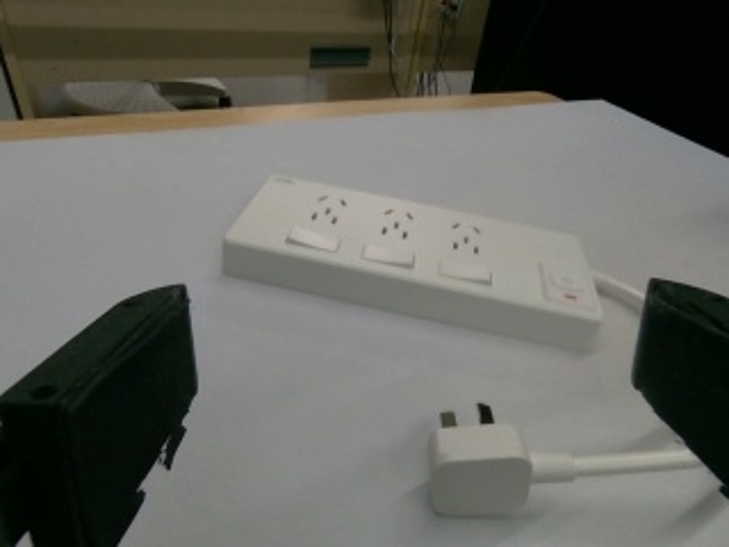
(1) If the only one of the plug and the strip left unmoved is the one nearest the lens, is the plug left unmoved?
Solution: yes
(2) Suppose you trimmed away the right half of the picture. Would most of the plug remain?
Solution: no
(3) With two side-by-side cameras at this spot, which would have the smaller pixel offset between views: the strip or the plug?
Solution: the strip
